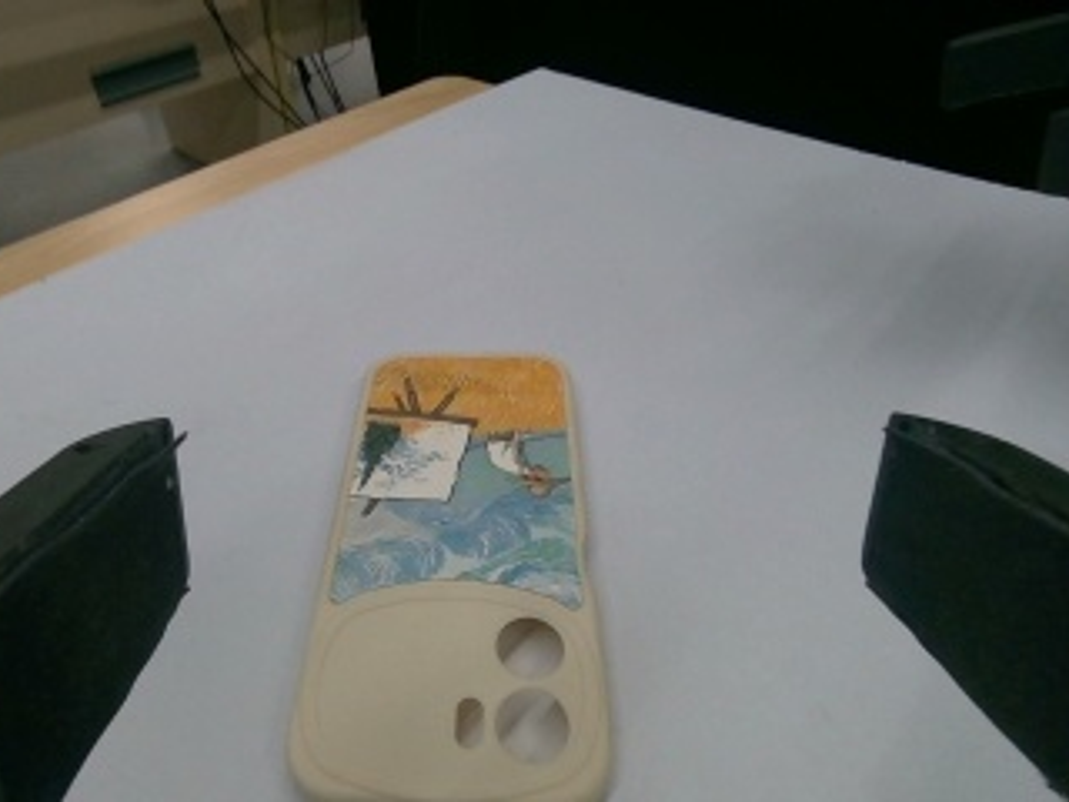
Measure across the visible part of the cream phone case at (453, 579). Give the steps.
Physical span: about 7.7 cm
Opposite edges: (322, 579), (586, 579)
Span in the image = 586 - 322 = 264 px
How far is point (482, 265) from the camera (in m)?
0.360
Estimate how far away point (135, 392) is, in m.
0.298
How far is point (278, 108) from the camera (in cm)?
163.2
